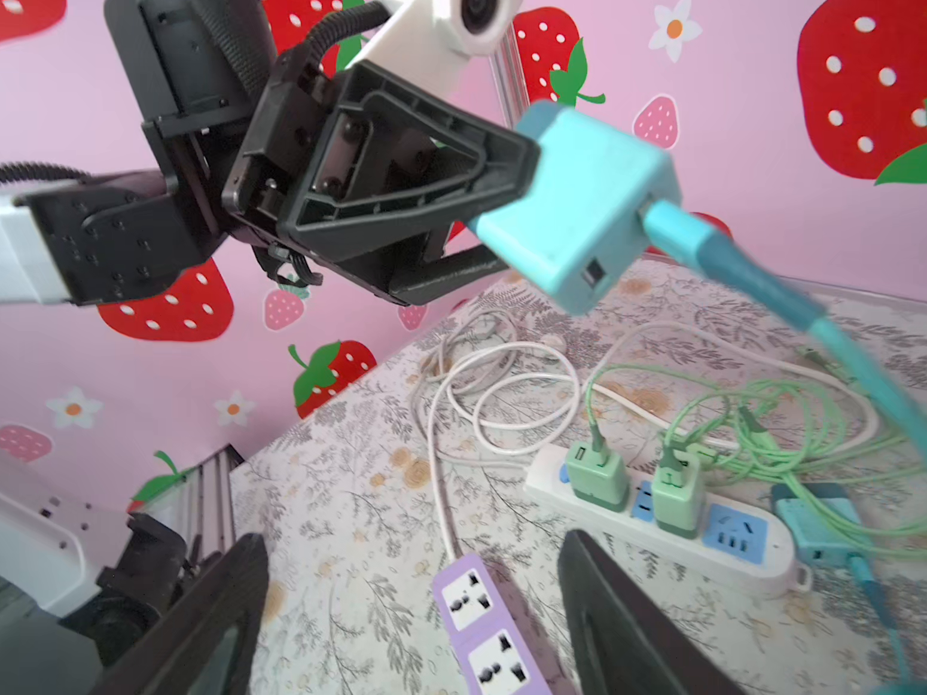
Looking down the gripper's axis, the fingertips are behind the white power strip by 4.7 in.
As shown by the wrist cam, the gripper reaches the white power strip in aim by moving down.
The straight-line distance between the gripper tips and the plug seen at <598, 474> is 10.7 in.
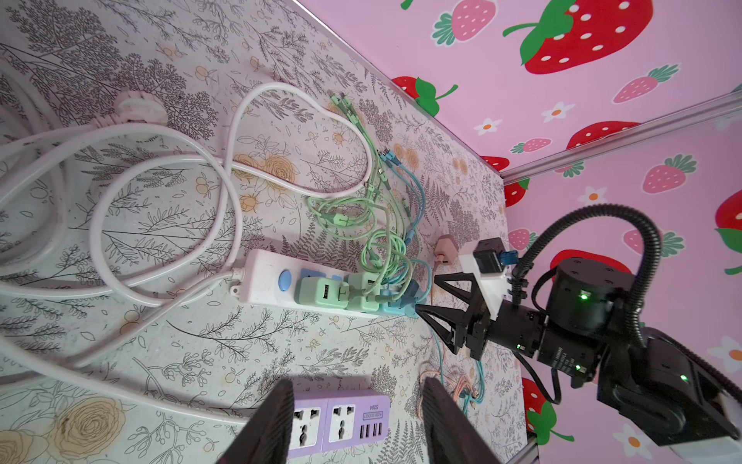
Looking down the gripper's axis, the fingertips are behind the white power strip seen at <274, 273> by 6.3 in.
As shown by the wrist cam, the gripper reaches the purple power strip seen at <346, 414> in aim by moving down.
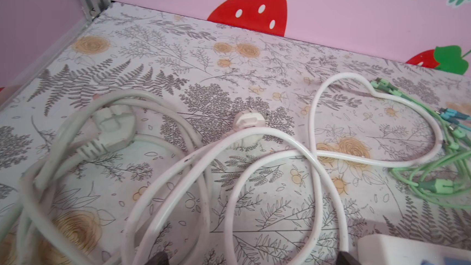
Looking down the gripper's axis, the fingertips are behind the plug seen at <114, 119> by 4.0 in.
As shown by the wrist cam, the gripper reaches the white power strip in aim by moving down.
